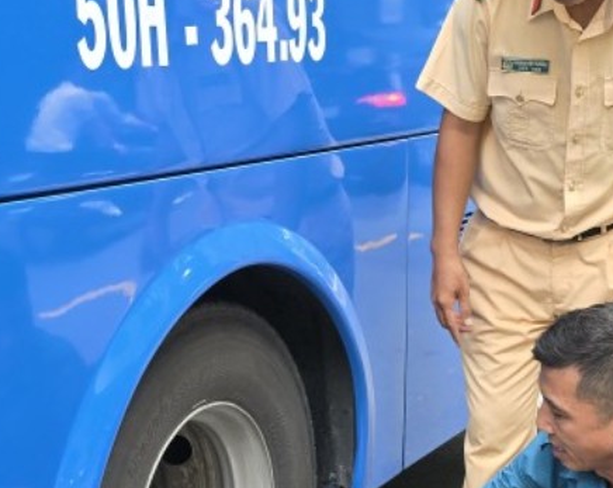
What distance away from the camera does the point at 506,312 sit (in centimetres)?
336

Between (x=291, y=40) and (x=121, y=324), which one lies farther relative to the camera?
(x=291, y=40)

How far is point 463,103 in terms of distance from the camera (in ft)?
10.9

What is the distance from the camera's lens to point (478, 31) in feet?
10.8

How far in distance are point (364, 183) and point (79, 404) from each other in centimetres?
124

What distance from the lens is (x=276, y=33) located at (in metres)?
3.02

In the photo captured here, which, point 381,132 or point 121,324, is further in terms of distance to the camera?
point 381,132

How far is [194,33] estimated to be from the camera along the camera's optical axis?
2705mm

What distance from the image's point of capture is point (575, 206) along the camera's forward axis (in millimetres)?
3251

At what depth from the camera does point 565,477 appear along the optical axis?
257 cm

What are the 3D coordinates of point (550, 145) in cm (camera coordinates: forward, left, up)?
(327, -55, 22)

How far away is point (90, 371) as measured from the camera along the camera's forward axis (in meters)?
2.44

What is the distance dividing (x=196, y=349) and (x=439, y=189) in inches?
33.0

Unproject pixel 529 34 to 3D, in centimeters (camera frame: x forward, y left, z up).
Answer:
(324, -49, 46)

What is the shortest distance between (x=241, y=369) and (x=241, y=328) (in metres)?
0.09

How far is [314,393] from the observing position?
3.46 m

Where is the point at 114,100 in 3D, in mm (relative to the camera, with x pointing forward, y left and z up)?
(2454, 331, 247)

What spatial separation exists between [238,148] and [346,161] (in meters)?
0.54

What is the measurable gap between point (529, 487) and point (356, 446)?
0.88 meters

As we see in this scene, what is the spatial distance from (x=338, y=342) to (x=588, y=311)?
44.1 inches
